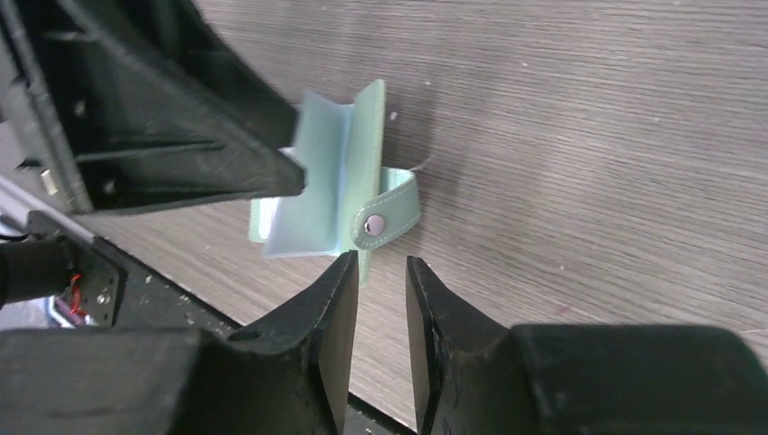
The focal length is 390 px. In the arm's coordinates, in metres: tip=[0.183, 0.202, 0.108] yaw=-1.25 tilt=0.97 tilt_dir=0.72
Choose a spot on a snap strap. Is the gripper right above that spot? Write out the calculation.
Snap strap: at (391, 210)
Spot straight below the gripper: (459, 246)
Offset right in the image ≈ -0.019 m
Offset up in the image ≈ 0.021 m
Image right, in the arm's axes = (cos(yaw), sin(yaw)) = (cos(-1.25), sin(-1.25)) = (0.315, -0.949)
Image up, in the arm's axes = (-sin(yaw), cos(yaw)) = (0.949, 0.315)
Move = offset right × image right + offset up × image up = -0.019 × (0.315, -0.949) + 0.021 × (0.949, 0.315) = (0.014, 0.025) m
New position = tip + move = (0.183, 0.202) + (0.014, 0.025) = (0.197, 0.227) m
Length of the move = √(0.014² + 0.025²) = 0.029 m
Lined up (within 0.02 m)? 0.029 ≥ 0.02, so no
